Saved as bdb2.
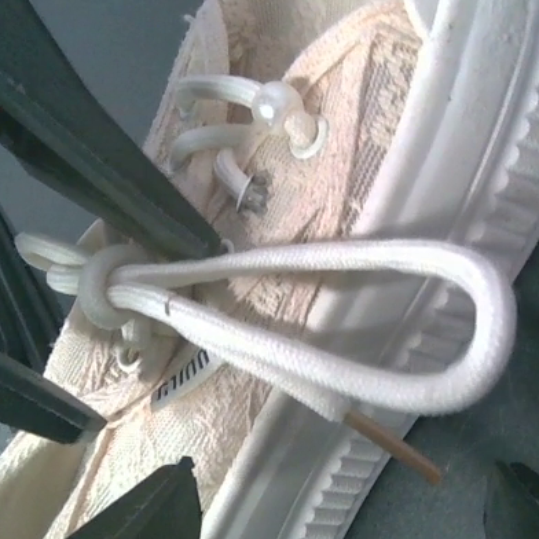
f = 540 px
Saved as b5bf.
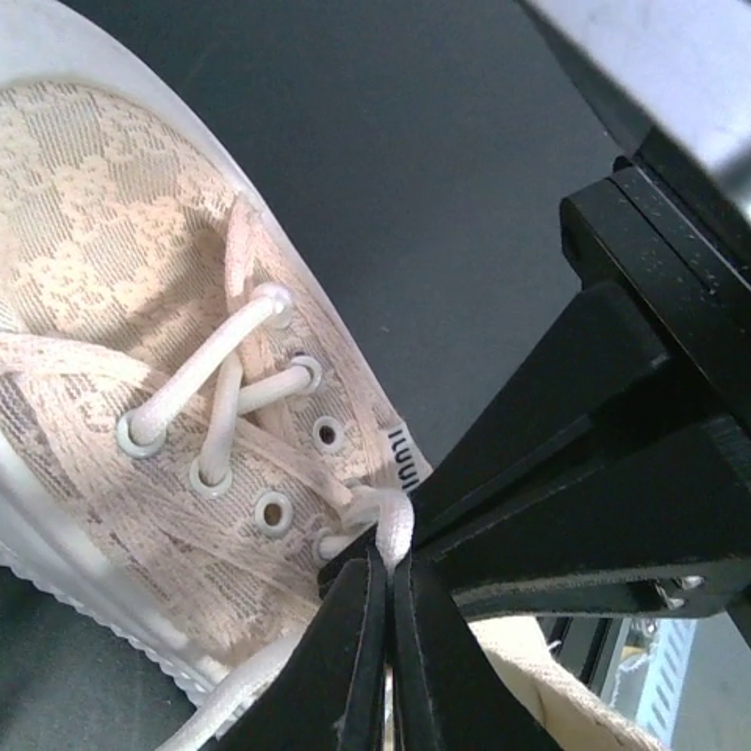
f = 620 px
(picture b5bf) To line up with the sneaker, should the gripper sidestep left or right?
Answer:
Left.
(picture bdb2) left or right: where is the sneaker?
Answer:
Right.
